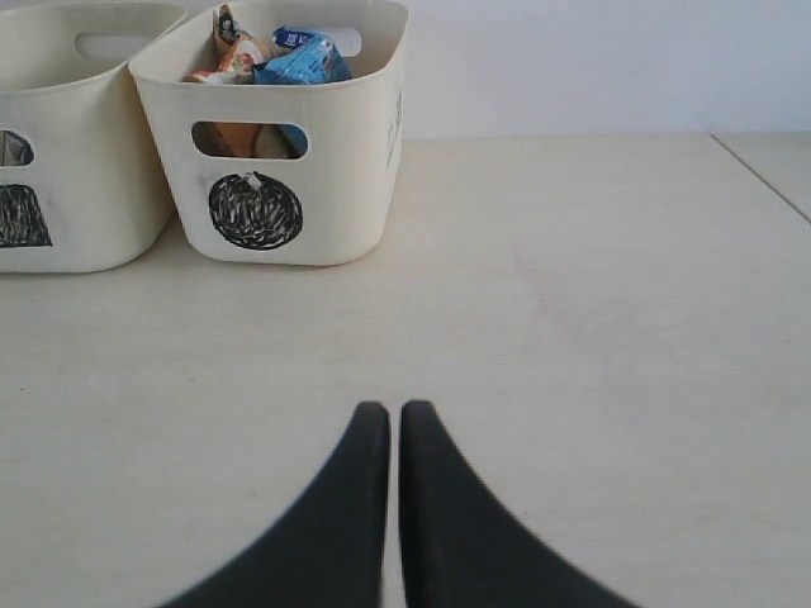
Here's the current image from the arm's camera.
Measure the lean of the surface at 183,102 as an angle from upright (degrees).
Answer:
7
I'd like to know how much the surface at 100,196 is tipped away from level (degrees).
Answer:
84
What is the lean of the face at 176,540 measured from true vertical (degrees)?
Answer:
90
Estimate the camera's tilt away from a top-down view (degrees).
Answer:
53
